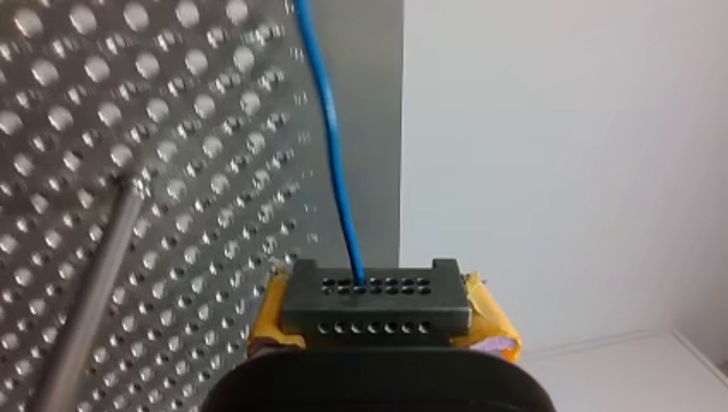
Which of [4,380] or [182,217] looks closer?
[182,217]

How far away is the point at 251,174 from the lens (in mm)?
254

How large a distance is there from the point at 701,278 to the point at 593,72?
0.749m

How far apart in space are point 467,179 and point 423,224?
130mm

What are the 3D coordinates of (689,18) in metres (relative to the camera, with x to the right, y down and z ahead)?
(0.629, -0.395, 1.007)

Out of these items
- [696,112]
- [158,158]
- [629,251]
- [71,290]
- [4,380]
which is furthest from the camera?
[629,251]

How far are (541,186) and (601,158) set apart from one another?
0.142 metres

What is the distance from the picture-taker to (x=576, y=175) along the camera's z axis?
44.26 inches

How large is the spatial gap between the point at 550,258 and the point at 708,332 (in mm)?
686

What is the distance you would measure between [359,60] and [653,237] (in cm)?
126.2

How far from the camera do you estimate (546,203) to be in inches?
45.05

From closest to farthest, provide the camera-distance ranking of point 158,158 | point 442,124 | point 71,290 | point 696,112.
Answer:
point 158,158
point 71,290
point 442,124
point 696,112

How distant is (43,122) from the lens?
22.2 cm

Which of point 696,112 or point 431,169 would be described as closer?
point 431,169

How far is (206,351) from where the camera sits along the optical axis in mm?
305

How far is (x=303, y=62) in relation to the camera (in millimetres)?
232

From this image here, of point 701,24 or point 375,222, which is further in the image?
point 701,24

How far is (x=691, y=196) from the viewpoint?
4.043ft

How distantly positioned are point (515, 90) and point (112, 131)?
2.851 feet

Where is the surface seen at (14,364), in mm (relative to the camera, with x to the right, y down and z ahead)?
(-192, 79, 282)

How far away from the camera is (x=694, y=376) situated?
132.7cm

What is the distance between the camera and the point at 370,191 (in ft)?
0.895

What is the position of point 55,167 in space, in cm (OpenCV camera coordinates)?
(-13.9, -2.4, 23.2)
